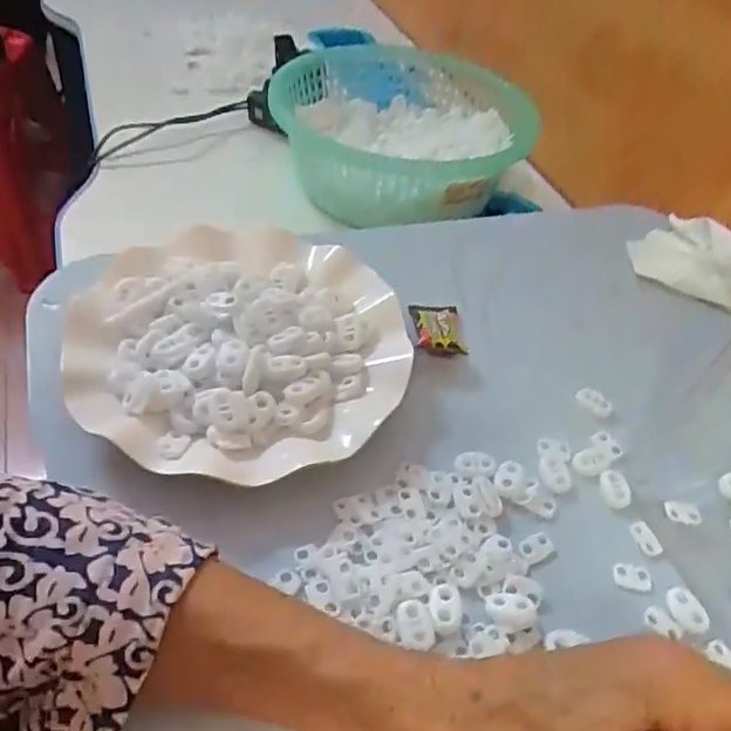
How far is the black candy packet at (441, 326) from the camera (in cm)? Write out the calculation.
Edge pixels: (408, 306), (467, 354)
Physical size ≈ 4.7 cm
Apparent size = √((467 − 408)² + (354 − 306)²) = 76 px
Focal length ≈ 670 px
Depth = focal length × physical size ÷ apparent size = 670 × 4.7 ÷ 76 = 41.4 cm
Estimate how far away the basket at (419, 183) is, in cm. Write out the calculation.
Edge pixels: (271, 113), (538, 113)
Physical size ≈ 24.4 cm
Apparent size = 538 − 271 = 267 px
Depth = focal length × physical size ÷ apparent size = 670 × 24.4 ÷ 267 = 61.2 cm
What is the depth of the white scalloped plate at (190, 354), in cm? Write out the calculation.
Edge pixels: (59, 356), (413, 356)
Physical size ≈ 20.3 cm
Apparent size = 413 − 59 = 354 px
Depth = focal length × physical size ÷ apparent size = 670 × 20.3 ÷ 354 = 38.4 cm
